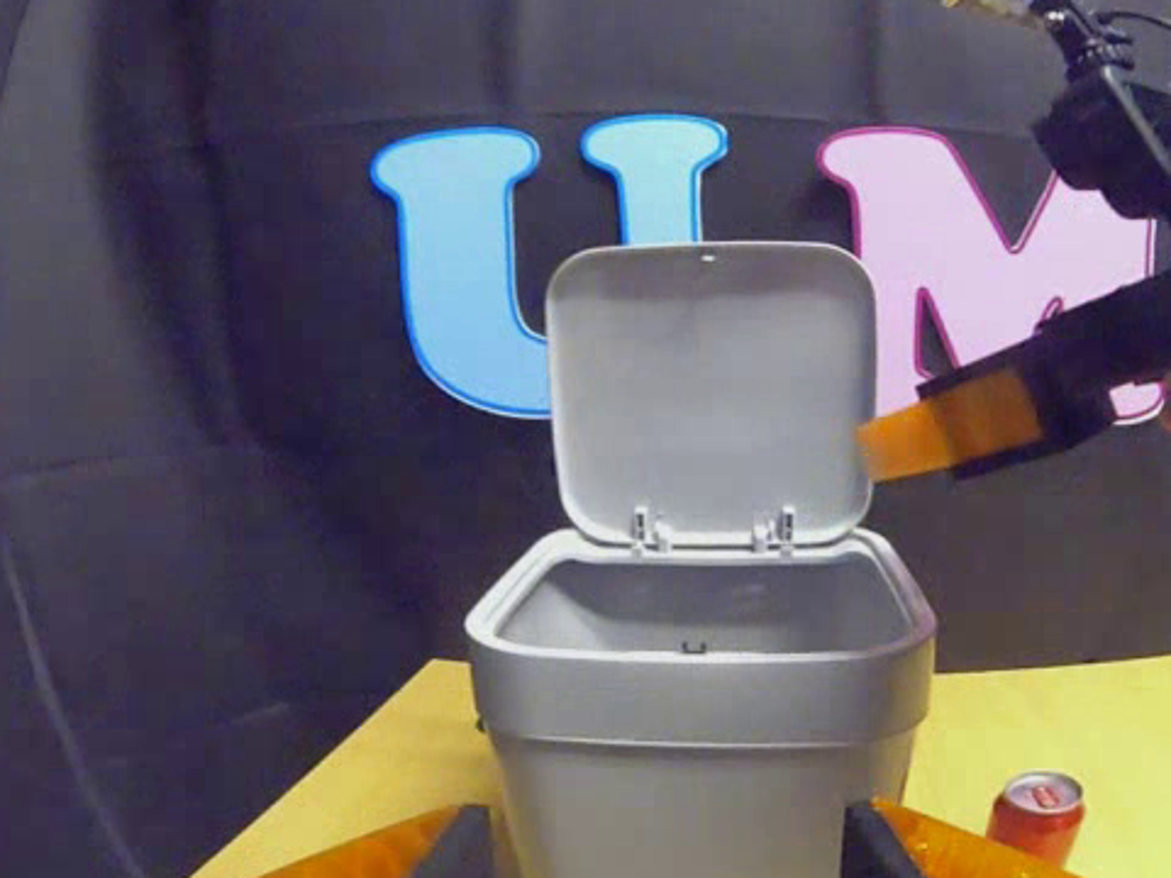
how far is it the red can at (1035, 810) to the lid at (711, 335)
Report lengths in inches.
16.0
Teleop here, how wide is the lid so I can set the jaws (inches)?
7.8
